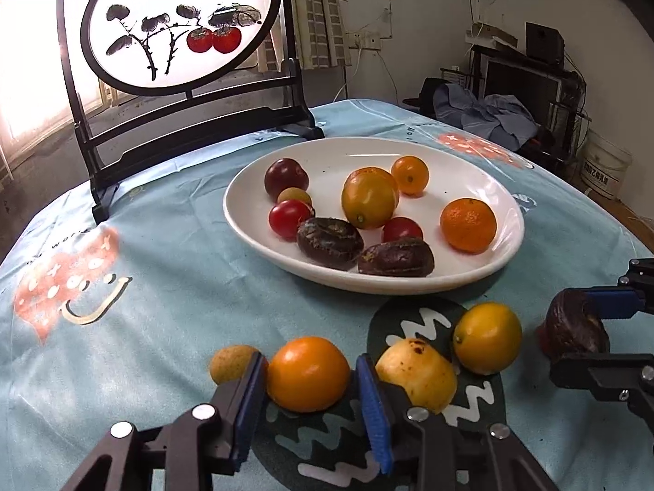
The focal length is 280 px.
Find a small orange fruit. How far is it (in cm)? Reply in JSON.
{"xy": [308, 373], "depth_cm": 11.3}
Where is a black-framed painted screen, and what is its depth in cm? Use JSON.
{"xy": [182, 88], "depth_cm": 30.6}
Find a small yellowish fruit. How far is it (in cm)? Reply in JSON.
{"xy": [232, 362], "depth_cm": 12.4}
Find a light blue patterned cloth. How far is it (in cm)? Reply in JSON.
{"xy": [126, 318], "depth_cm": 17.4}
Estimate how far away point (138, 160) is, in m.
0.34
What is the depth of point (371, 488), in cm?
9.9
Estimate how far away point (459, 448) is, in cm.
6.3
